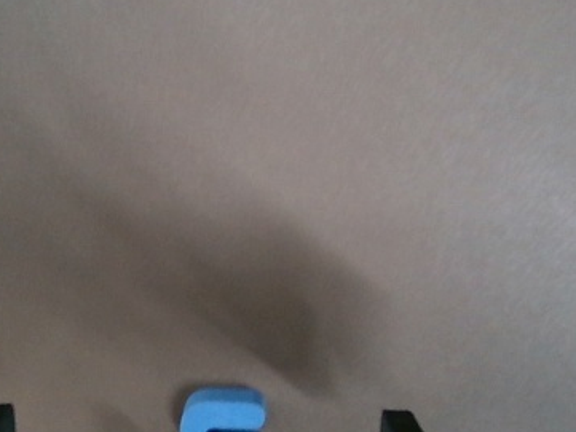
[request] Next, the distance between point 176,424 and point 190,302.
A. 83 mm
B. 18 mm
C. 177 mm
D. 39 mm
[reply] D
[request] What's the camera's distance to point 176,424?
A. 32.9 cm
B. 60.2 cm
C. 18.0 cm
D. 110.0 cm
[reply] C
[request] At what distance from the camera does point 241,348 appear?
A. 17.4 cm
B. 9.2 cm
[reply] A
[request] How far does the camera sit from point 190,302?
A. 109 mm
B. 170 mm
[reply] B
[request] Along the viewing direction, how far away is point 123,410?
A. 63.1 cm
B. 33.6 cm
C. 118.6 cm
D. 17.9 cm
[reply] D
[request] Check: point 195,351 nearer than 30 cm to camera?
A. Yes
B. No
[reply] A
